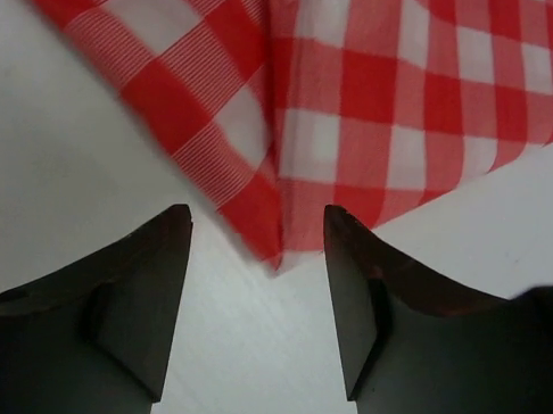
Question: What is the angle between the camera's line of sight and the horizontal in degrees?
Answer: 64°

